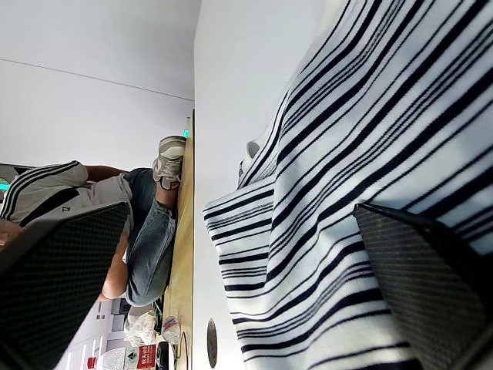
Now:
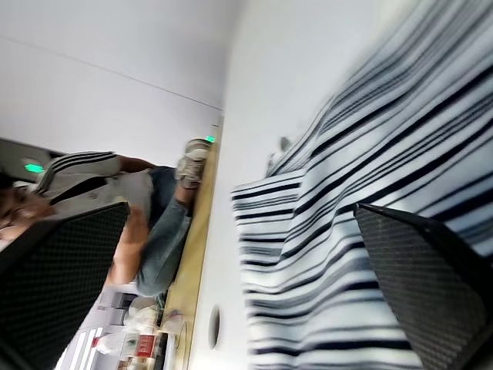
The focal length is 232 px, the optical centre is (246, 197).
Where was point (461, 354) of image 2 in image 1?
on the gripper
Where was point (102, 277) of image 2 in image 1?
on the gripper
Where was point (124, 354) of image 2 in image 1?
[126, 368]
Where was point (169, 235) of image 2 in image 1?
[155, 240]
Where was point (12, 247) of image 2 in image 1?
on the gripper
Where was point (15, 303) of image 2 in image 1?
on the gripper
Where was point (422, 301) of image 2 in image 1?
on the gripper
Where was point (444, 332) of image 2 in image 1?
on the gripper
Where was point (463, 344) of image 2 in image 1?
on the gripper
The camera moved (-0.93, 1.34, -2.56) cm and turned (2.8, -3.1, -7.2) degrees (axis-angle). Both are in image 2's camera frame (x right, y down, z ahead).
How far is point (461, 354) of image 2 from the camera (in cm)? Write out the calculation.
Same point in image 1: it moves with the camera, so can't triangulate
Depth ≈ 5.0 cm
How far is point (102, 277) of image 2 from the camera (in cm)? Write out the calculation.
Same point in image 1: it moves with the camera, so can't triangulate
Depth ≈ 8.0 cm
